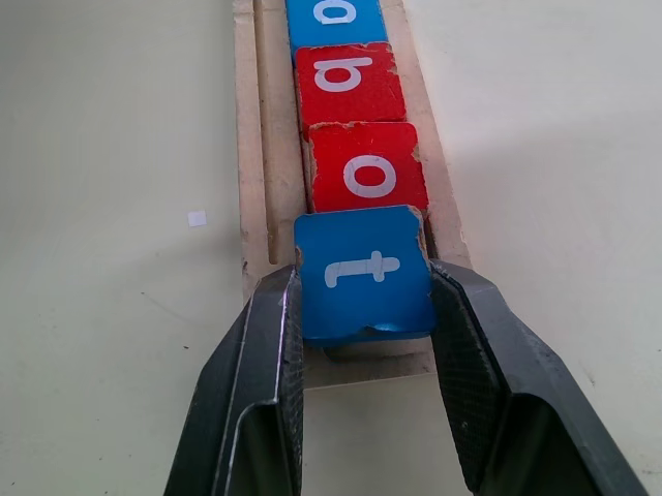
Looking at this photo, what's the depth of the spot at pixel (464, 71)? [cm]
Maybe 14.3 centimetres.
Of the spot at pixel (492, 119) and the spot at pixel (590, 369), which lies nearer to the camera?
The spot at pixel (590, 369), by the look of it.
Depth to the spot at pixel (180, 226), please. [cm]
Looks like 11.8 centimetres.
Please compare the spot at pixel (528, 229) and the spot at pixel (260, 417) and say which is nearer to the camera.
That would be the spot at pixel (260, 417).
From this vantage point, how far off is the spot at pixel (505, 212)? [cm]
Estimated at 12.3 centimetres.
